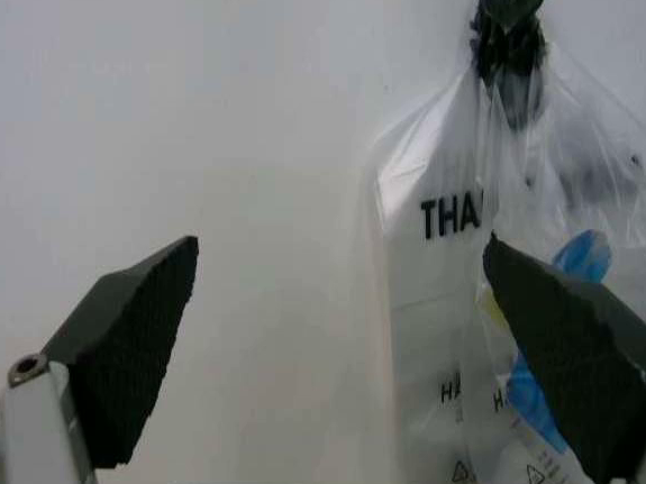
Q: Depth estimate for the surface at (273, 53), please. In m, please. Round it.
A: Roughly 0.37 m from the viewpoint.
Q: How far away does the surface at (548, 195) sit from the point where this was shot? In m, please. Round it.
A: It's 0.39 m away.
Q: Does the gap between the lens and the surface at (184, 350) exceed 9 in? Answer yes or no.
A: yes
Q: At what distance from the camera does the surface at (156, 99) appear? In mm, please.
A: The surface at (156, 99) sits about 352 mm away.
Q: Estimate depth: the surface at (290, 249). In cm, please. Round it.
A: Close to 38 cm.
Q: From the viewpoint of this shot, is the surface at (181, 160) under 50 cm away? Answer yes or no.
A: yes
